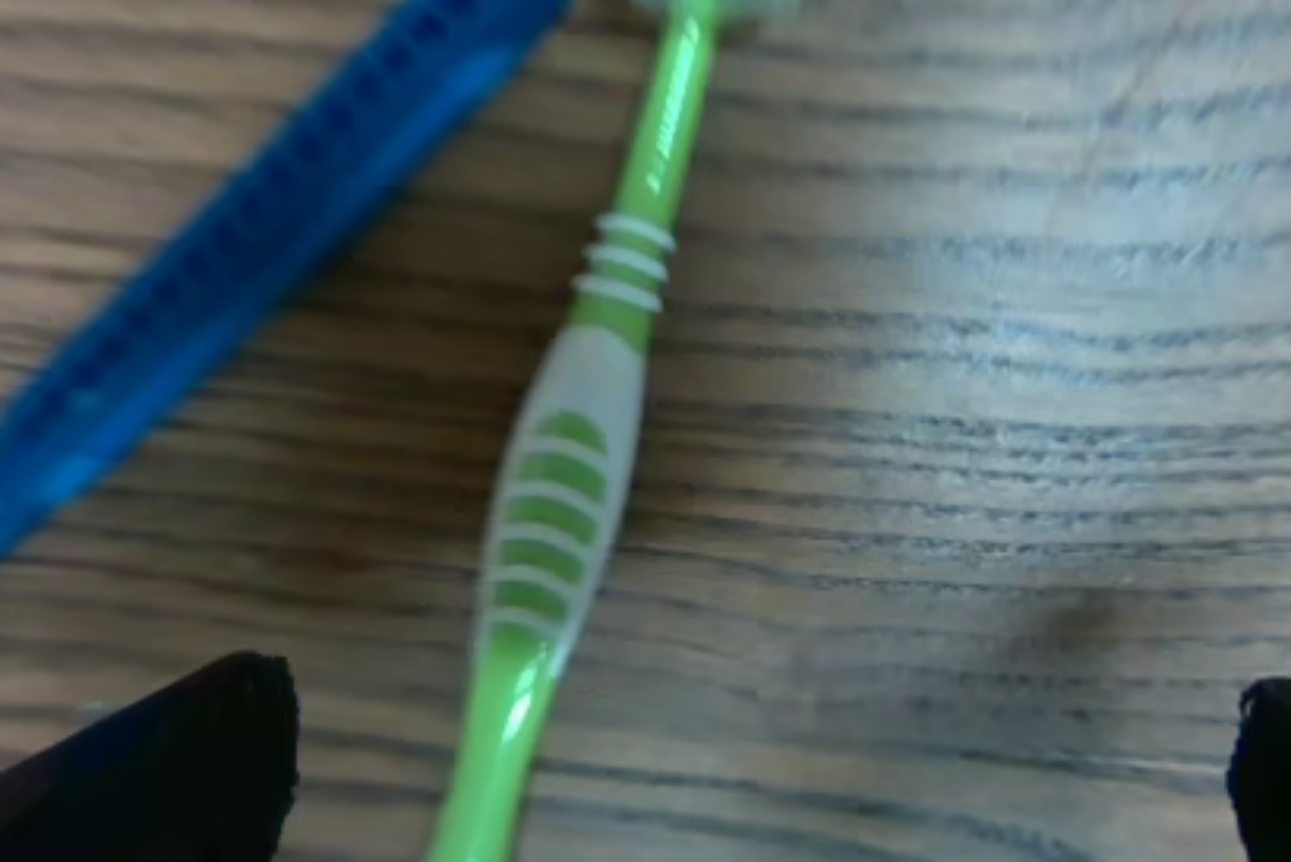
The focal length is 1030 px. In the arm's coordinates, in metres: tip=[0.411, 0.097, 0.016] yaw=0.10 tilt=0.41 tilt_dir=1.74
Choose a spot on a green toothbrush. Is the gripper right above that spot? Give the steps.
Green toothbrush: pixel (576, 459)
Where the gripper would land: (760, 628)
Error right in the image ~ -0.019 m
Error up in the image ~ 0.021 m
Image right, in the arm's axes = (cos(yaw), sin(yaw)) = (cos(0.10), sin(0.10)) = (0.995, 0.100)
Image up, in the arm's axes = (-sin(yaw), cos(yaw)) = (-0.100, 0.995)
Move = error right * image right + error up * image up = -0.019 * (0.995, 0.100) + 0.021 * (-0.100, 0.995) = (-0.021, 0.019) m
Goal = tip + move = (0.411, 0.097) + (-0.021, 0.019) = (0.390, 0.116) m
Distance to move = sqrt((-0.021)**2 + 0.019**2) = 0.028 m
Lined up (within 0.02 m)? 0.028 >= 0.02, so no
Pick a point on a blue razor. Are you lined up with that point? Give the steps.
Blue razor: pixel (225, 292)
Where the gripper would land: (760, 628)
Error right in the image ~ -0.059 m
Error up in the image ~ 0.039 m
Image right, in the arm's axes = (cos(yaw), sin(yaw)) = (cos(0.10), sin(0.10)) = (0.995, 0.100)
Image up, in the arm's axes = (-sin(yaw), cos(yaw)) = (-0.100, 0.995)
Move = error right * image right + error up * image up = -0.059 * (0.995, 0.100) + 0.039 * (-0.100, 0.995) = (-0.063, 0.033) m
Goal = tip + move = (0.411, 0.097) + (-0.063, 0.033) = (0.348, 0.130) m
Distance to move = sqrt((-0.063)**2 + 0.033**2) = 0.071 m
Lined up (within 0.02 m)? 0.071 >= 0.02, so no
